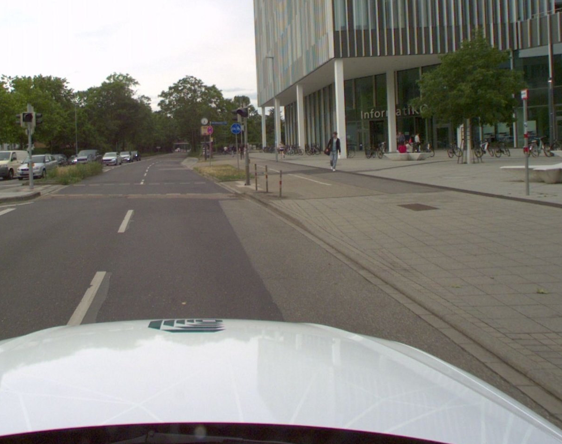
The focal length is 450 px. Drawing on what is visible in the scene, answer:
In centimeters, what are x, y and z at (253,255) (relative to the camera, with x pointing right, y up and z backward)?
(-45, -46, -677)

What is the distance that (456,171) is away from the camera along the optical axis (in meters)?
19.0

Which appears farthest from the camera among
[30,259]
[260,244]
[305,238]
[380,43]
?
[380,43]

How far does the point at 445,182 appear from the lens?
49.8ft

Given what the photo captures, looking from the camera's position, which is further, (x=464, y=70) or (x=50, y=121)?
(x=50, y=121)

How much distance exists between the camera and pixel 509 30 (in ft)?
128

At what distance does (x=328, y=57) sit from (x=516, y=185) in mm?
26876

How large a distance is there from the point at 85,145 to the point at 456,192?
62453 mm

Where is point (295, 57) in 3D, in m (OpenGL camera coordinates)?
(1.39, 17.66, -49.14)

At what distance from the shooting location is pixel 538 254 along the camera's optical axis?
6.59 meters

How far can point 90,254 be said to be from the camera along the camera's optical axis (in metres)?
6.53

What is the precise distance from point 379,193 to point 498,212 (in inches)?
163

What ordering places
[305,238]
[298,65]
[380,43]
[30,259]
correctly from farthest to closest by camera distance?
[298,65]
[380,43]
[305,238]
[30,259]

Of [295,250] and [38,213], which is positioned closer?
[295,250]

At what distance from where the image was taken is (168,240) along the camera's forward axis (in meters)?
7.75

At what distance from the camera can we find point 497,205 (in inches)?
404

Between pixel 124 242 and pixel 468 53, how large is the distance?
20.3 meters

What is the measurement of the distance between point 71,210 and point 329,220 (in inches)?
262

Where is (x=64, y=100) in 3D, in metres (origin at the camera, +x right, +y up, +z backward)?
(-35.10, 19.01, -66.55)

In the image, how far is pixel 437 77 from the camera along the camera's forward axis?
22627 mm

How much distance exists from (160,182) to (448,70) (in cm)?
1441

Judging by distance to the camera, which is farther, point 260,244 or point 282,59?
point 282,59

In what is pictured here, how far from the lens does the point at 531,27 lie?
38.3 m
